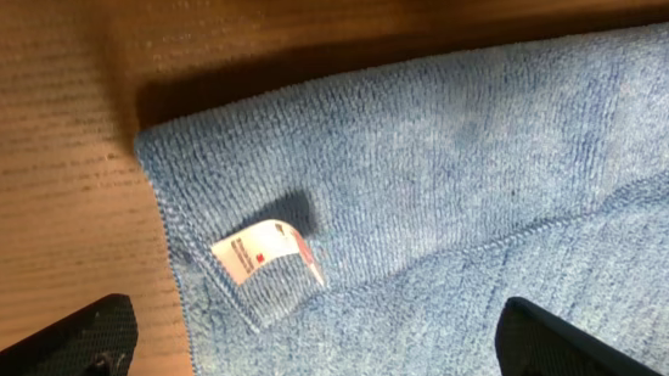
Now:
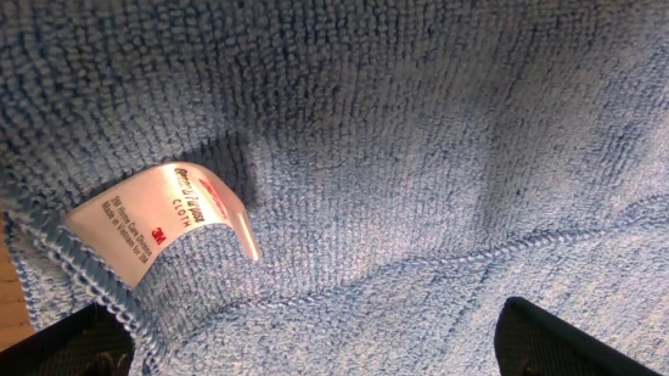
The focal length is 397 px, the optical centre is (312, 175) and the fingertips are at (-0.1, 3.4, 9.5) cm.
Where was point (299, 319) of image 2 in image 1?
[363, 305]
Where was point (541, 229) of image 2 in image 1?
[541, 218]
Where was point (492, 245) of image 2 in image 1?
[501, 234]
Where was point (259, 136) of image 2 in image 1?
[320, 181]
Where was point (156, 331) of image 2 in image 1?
[257, 320]
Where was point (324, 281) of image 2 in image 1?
[375, 273]
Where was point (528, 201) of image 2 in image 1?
[523, 198]
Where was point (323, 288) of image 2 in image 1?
[376, 278]
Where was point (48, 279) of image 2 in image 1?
[193, 287]
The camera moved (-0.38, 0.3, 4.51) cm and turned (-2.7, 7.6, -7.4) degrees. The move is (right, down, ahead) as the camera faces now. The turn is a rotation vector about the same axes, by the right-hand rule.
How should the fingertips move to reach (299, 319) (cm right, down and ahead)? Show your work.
Match in image 1: (363, 305)
Lens distortion: small
With the camera's turn undone = (363, 305) rotated by (2.7, -7.6, 7.4) degrees = (294, 286)
Parallax in y = 286 - 319 = -33 px
Pixels from centre = 286 - 175 = 111 px
Depth = (focal length * move down - pixels from centre * move ahead) / parallax = (397 * 0.3 - 111 * 4.51) / (-33) = (119.1 - 500.61) / (-33) = -381.51 / (-33) = 11.6 cm
Right of the camera = (x - centre x) * depth / focal length = (299 - 312) * 11.6 / 397 = -0.4 cm
Down from the camera = (y - centre y) * depth / focal length = (319 - 175) * 11.6 / 397 = 4.2 cm
Offset = (right, down, depth) - fingertips = (-0.4, 4.2, 11.6) - (-0.1, 3.4, 9.5) = (-0.3, 0.8, 2.1) cm
Between the fingers? maybe
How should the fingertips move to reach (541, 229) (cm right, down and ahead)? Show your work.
Match in image 1: (541, 218)
Lens distortion: small
With the camera's turn undone = (541, 218) rotated by (2.7, -7.6, 7.4) degrees = (469, 221)
Parallax in x = 469 - 541 = -72 px
Pixels from centre = 469 - 312 = 157 px
Depth = (focal length * move right - pixels from centre * move ahead) / parallax = (397 * (-0.38) - 157 * 4.51) / (-72) = (-150.86 - 708.07) / (-72) = -858.93 / (-72) = 11.9 cm
Right of the camera = (x - centre x) * depth / focal length = (541 - 312) * 11.9 / 397 = 6.9 cm
Down from the camera = (y - centre y) * depth / focal length = (229 - 175) * 11.9 / 397 = 1.6 cm
Offset = (right, down, depth) - fingertips = (6.9, 1.6, 11.9) - (-0.1, 3.4, 9.5) = (7.0, -1.8, 2.4) cm
Between the fingers? no
